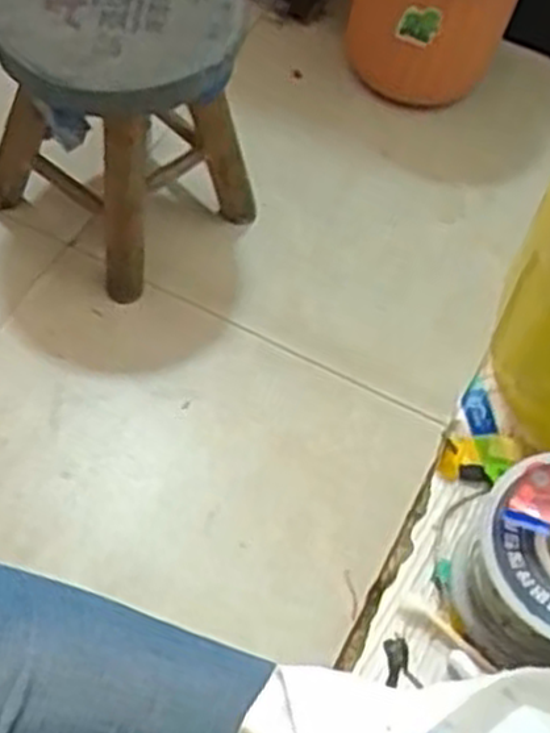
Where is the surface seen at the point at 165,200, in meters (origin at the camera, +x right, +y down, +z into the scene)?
(-0.144, -0.216, 1.316)

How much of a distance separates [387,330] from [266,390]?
0.18 m

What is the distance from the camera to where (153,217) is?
129.8cm

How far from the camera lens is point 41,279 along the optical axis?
1202 mm

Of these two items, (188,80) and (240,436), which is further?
(240,436)

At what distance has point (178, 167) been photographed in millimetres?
1258

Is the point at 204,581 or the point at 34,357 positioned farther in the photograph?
the point at 34,357

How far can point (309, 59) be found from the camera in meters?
1.50

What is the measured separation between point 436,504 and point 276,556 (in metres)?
0.79

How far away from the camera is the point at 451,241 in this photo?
1.36 m

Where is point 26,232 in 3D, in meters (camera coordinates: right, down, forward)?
(-0.306, -0.165, 1.244)

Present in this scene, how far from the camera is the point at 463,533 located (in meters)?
0.28

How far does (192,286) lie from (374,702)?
103.5 cm

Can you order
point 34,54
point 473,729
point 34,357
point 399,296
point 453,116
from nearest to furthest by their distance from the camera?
point 473,729 < point 34,54 < point 34,357 < point 399,296 < point 453,116

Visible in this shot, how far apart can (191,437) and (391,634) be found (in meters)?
0.90

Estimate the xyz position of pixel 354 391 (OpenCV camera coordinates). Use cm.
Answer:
(9.8, 3.1, 121.8)

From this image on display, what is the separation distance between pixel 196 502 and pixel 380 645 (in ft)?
2.78

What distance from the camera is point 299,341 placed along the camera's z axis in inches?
48.88

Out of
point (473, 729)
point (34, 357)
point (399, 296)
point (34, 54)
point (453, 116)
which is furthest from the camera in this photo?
point (453, 116)

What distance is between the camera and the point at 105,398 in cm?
113.7

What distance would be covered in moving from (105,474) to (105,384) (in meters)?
0.12

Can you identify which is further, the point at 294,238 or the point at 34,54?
the point at 294,238

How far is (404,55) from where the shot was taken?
1.49 m
